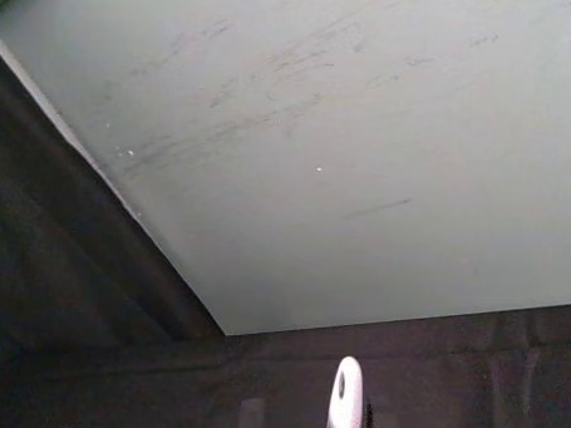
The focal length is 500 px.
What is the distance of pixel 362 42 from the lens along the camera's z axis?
624mm

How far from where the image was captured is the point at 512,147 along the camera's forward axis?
632 mm

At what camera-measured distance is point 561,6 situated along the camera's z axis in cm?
52.7

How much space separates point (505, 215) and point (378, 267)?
0.740ft

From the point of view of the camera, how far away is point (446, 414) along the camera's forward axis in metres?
0.344

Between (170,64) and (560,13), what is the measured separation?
51.1cm

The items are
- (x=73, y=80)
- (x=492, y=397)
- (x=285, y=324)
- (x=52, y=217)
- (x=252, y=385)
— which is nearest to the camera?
(x=492, y=397)

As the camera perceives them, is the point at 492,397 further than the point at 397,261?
No

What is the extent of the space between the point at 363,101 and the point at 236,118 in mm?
200

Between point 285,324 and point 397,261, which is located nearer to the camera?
point 397,261

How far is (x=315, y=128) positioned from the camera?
719 millimetres

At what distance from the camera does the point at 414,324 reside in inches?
16.73

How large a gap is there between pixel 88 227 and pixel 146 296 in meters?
0.180

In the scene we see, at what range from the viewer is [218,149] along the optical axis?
80.8cm

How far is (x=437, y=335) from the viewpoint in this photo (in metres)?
0.403

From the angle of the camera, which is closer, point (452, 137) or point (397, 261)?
point (452, 137)

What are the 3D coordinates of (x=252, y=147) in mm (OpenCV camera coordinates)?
(-51, -104, 780)

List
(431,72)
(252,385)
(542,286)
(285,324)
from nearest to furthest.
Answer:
(252,385)
(431,72)
(542,286)
(285,324)

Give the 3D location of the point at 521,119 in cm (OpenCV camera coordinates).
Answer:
(28.9, -11.5, 60.8)

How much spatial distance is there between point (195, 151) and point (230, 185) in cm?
8.1

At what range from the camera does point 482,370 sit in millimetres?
356

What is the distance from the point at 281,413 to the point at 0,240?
686mm

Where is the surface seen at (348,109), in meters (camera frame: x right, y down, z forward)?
(0.086, -0.142, 0.684)
